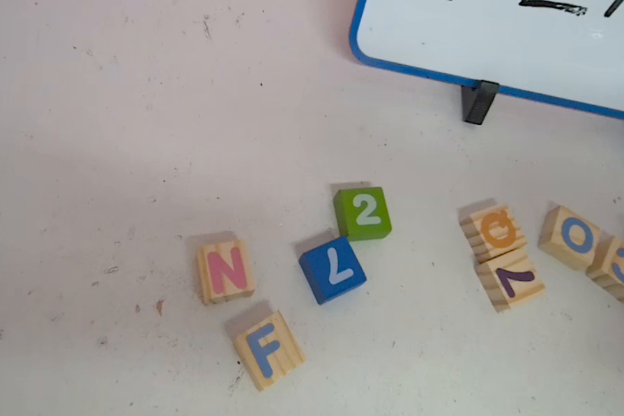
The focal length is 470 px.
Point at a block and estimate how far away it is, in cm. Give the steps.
Location: (360, 205)
Endpoints: (336, 217), (387, 211)
Size in the image = √((387 − 336)² + (217 − 211)²) = 51 px
Actual size ≈ 3.3 cm
Depth = focal length × actual size / size in the image = 470 × 3.3 / 51 = 30.4 cm
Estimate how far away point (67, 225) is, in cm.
27.8
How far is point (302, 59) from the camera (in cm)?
35.2
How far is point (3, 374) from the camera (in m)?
0.24
